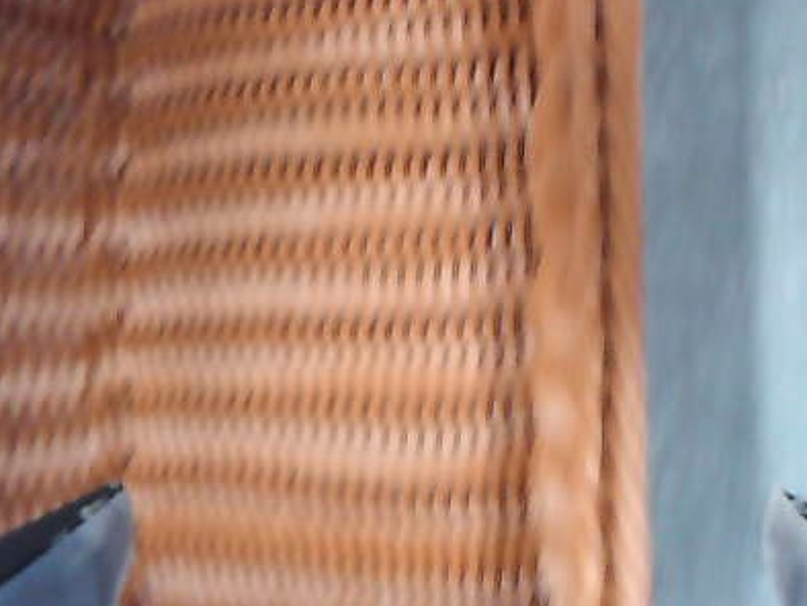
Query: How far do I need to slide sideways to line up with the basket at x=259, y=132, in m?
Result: left 0.060 meters
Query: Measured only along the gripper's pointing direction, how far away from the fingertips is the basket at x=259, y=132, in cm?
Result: 15.2 centimeters
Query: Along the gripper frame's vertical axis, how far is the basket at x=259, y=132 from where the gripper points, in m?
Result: up 0.030 meters
